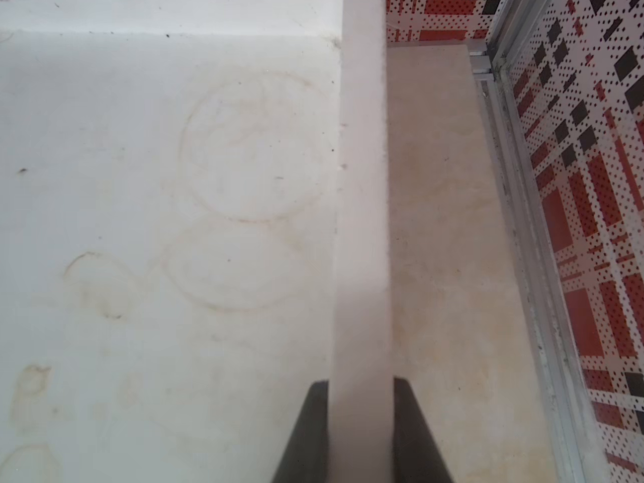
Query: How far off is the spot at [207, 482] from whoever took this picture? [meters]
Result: 0.108 m
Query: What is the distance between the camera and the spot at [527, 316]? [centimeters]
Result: 36.8 cm
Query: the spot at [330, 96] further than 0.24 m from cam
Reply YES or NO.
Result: NO
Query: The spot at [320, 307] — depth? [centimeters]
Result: 11.6 cm
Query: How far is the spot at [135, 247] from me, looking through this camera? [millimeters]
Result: 132 mm
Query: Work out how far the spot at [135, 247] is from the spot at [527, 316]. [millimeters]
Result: 391 mm
